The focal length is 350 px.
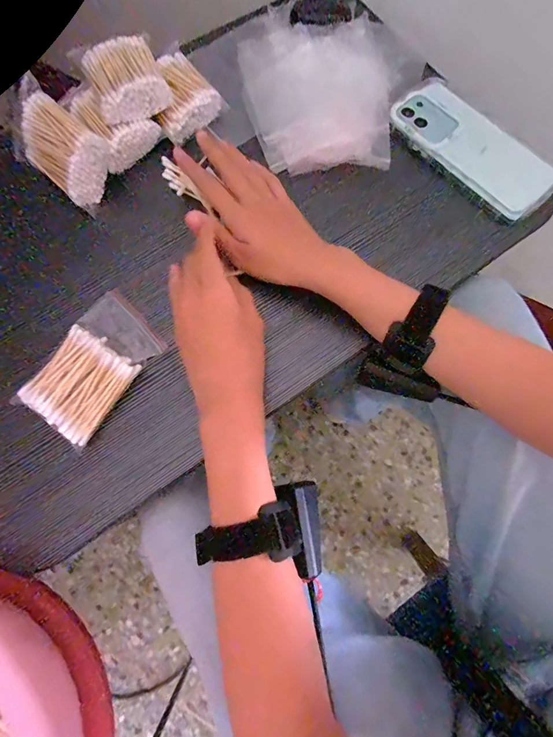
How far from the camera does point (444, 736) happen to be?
0.271 meters

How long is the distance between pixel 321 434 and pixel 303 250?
543 millimetres

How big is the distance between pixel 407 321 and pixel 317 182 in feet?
0.554

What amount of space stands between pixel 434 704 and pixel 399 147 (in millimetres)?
486

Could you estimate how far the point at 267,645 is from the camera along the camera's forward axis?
24.4 cm

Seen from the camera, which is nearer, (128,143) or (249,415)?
(249,415)

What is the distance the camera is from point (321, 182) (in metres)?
0.334

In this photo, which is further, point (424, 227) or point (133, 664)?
point (133, 664)

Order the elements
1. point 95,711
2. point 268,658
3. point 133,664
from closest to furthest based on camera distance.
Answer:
point 268,658, point 95,711, point 133,664

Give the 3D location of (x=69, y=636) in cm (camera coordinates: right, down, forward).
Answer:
(-18.0, 23.2, 30.5)

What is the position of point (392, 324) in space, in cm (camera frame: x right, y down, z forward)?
(9.0, -3.4, 27.3)

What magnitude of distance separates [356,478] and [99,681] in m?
0.551

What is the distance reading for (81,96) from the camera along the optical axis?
0.328m

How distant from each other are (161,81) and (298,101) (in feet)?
0.421

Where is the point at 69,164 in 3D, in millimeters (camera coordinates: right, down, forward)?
(-174, -172, 296)

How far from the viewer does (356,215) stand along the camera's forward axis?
0.335m

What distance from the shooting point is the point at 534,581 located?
0.319 meters

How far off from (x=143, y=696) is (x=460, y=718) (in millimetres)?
632

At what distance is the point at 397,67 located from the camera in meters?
0.360

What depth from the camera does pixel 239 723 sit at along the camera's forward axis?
210 mm

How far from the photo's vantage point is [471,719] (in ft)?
0.911

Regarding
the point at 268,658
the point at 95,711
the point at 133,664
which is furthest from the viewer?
the point at 133,664
